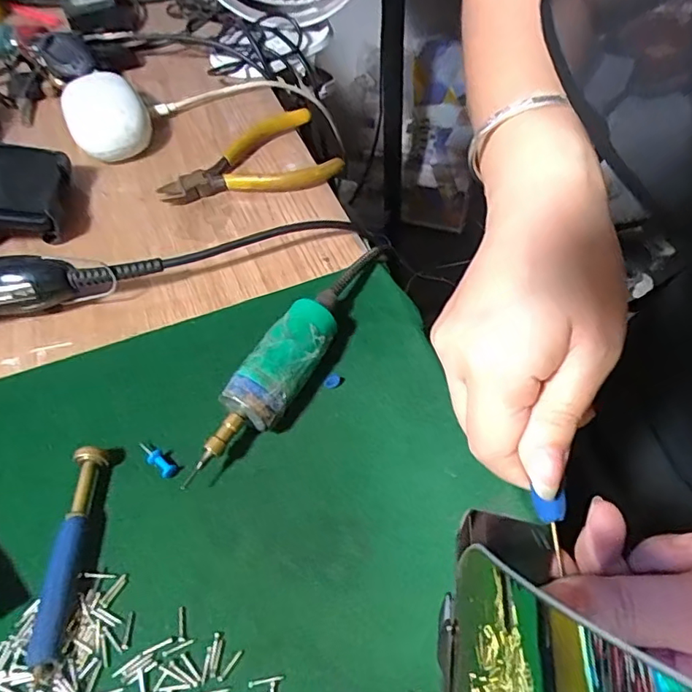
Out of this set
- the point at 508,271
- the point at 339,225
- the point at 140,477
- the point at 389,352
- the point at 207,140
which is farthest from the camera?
the point at 207,140

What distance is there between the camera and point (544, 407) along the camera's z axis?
0.188 m

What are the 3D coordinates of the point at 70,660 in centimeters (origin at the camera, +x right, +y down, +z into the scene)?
(-10.4, 11.9, 20.9)

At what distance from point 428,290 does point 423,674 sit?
1.209 meters

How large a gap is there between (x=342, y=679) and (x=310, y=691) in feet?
0.040

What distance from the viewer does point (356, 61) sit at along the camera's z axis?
4.213ft

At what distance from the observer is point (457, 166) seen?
1394 mm

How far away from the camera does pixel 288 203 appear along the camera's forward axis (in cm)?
36.8

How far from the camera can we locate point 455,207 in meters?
1.421

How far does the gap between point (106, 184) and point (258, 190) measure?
0.380ft

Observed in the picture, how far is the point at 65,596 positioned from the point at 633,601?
0.684 feet

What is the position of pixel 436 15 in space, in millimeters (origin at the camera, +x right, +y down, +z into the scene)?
(209, -758, 1259)

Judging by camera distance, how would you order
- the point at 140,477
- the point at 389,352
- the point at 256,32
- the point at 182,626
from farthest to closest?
the point at 256,32 > the point at 389,352 > the point at 140,477 > the point at 182,626

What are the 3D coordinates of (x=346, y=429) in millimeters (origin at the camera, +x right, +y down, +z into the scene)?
(0, 39, 259)

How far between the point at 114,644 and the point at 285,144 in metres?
0.336

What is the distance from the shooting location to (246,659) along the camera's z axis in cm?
20.5

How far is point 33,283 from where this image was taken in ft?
0.999

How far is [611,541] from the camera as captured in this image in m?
0.191

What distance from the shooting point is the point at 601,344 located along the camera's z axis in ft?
0.599

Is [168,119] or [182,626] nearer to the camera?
[182,626]

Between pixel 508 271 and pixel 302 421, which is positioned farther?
pixel 302 421

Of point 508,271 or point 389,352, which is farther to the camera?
point 389,352

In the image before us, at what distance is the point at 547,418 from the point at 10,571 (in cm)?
22.6
